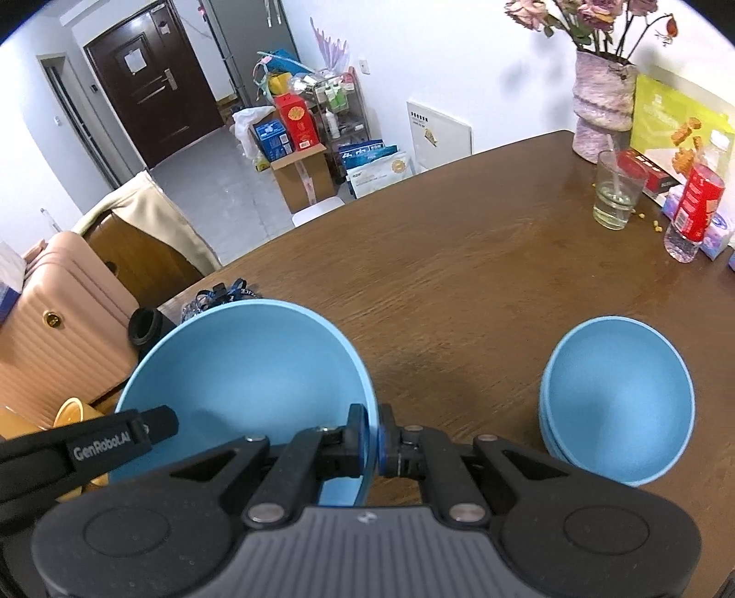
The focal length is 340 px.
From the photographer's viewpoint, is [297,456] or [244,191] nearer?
[297,456]

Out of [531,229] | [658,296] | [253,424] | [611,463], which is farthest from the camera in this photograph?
[531,229]

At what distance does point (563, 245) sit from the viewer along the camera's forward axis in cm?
42.3

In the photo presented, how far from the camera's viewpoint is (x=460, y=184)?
543 mm

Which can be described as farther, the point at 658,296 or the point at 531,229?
the point at 531,229

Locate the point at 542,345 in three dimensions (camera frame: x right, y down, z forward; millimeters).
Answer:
(194, 15, 349)

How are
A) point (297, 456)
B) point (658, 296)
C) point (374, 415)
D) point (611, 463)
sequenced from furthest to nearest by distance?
point (658, 296) → point (611, 463) → point (374, 415) → point (297, 456)

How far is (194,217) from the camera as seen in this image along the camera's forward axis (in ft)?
7.280

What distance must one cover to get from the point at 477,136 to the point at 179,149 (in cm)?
412.1

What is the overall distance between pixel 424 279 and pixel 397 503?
27.4 centimetres

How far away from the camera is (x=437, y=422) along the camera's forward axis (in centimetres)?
32.9

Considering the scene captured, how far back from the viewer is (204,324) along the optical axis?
0.547ft

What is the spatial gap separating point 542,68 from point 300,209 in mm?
1571

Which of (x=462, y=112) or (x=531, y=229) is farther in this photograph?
(x=462, y=112)

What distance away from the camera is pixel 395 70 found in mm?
1159

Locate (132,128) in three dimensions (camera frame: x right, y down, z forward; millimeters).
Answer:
(-2956, -2536, 2914)

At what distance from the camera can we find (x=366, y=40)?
1171 millimetres

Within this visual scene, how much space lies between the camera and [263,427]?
188 millimetres

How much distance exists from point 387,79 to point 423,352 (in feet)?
4.882

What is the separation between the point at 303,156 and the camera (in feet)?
5.088

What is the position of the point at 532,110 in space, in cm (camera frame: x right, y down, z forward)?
(43.8, -59.4, 69.9)

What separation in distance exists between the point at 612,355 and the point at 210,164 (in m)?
3.550

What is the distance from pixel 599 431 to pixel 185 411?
0.343m
